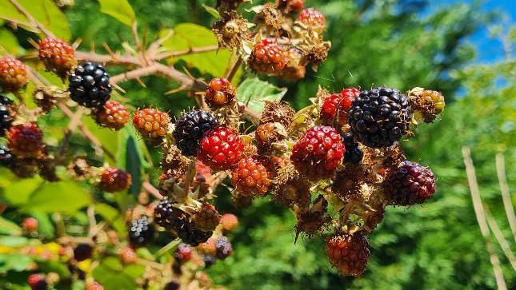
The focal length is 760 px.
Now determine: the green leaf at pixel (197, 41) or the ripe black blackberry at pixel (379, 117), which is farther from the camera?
The green leaf
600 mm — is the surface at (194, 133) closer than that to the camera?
Yes
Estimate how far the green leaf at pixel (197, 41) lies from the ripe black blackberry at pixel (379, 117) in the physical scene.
145 mm
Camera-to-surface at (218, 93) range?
235 mm
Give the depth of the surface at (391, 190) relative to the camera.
226 mm
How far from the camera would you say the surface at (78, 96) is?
248 mm
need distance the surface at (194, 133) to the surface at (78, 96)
44 mm
